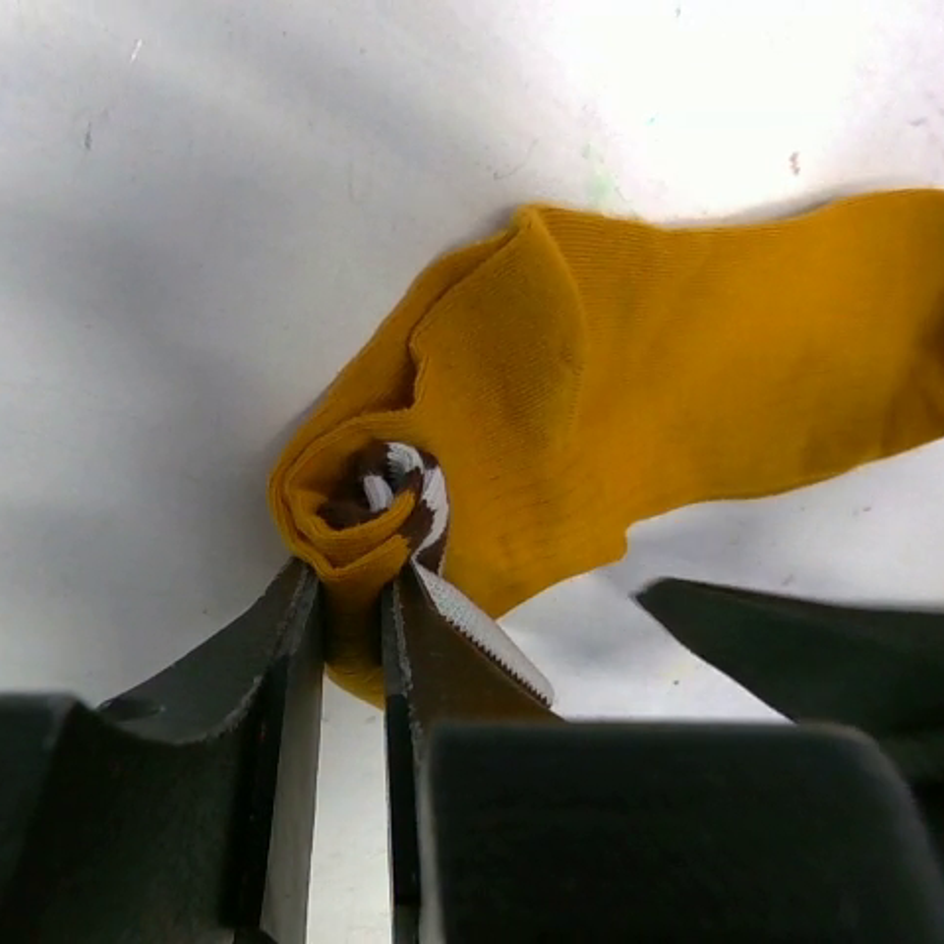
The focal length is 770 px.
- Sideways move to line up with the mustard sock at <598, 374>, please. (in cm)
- Just about 5.5 cm right.
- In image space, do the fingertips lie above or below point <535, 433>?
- In the camera image, the fingertips are below point <535, 433>.
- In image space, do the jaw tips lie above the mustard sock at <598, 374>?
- No.
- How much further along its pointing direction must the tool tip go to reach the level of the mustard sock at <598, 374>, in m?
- About 0.055 m, forward only.
